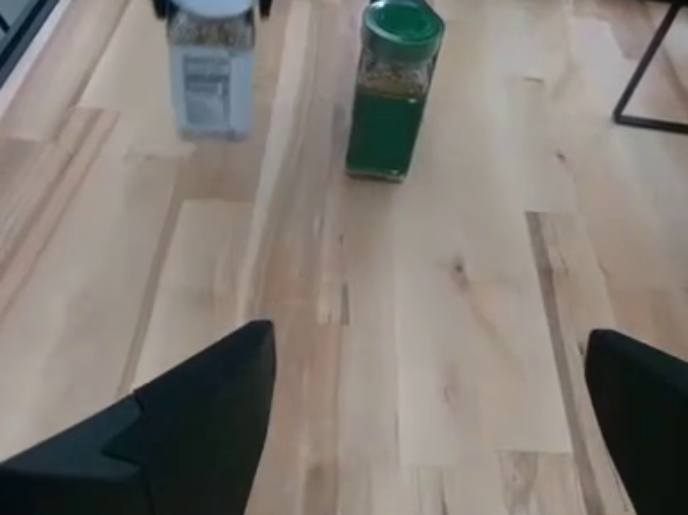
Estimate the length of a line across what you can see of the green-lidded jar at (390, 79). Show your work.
Real size ≈ 4.1 cm
Endpoints: (357, 75), (428, 85)
Size in pixels = √((428 − 357)² + (85 − 75)²) = 72 px
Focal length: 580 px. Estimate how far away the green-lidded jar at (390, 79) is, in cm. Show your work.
Depth = focal length × real size / size in pixels = 580 × 4.1 / 72 = 33.0 cm
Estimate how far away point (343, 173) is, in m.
0.393
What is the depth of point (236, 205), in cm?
36.1
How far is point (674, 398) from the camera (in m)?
0.080
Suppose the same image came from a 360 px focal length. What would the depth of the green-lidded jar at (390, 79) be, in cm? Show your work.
Depth = focal length × real size / size in pixels = 360 × 4.1 / 72 = 20.5 cm
